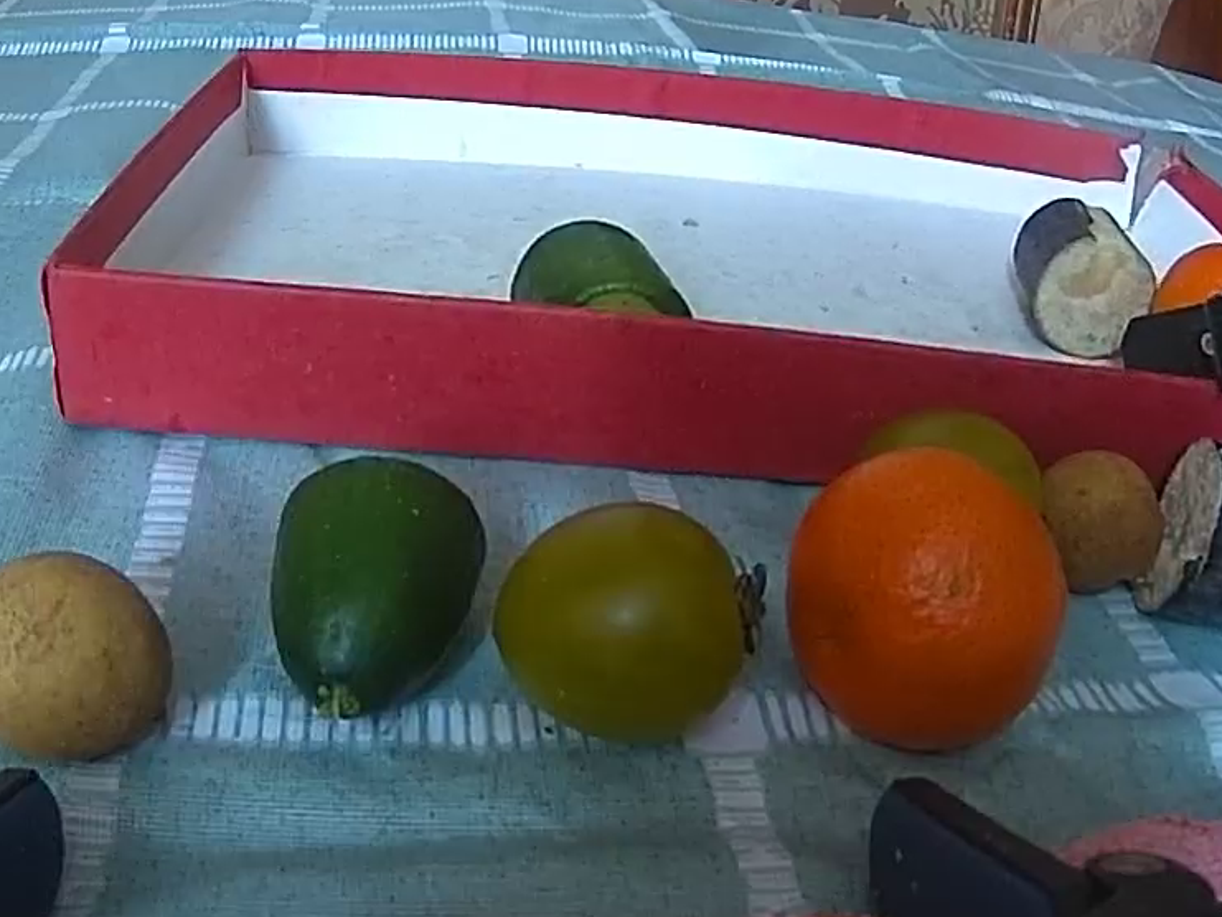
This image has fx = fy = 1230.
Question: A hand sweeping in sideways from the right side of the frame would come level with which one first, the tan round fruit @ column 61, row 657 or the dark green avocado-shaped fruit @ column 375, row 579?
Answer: The dark green avocado-shaped fruit.

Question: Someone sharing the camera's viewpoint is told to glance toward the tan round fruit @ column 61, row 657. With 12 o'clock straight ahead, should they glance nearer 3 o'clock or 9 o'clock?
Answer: 9 o'clock.

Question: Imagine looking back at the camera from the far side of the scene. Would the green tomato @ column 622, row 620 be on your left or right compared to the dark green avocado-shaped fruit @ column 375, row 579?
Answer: Left.

